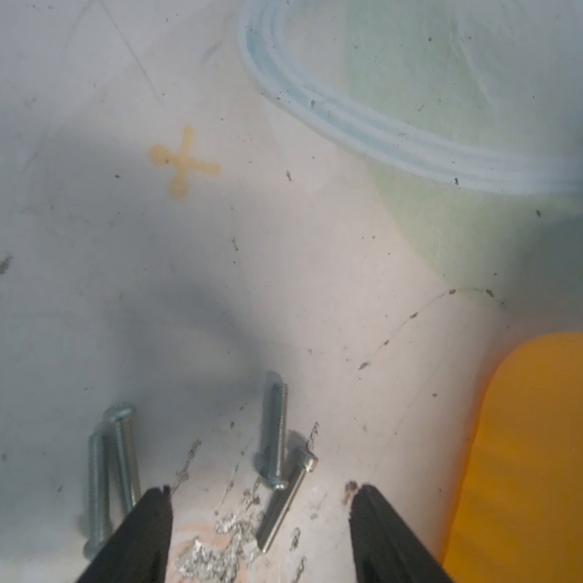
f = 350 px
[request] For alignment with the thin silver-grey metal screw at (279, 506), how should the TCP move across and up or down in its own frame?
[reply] Go 0.007 m right and 0.031 m down.
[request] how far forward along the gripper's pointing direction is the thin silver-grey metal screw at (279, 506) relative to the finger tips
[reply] 0.017 m from the fingertips.
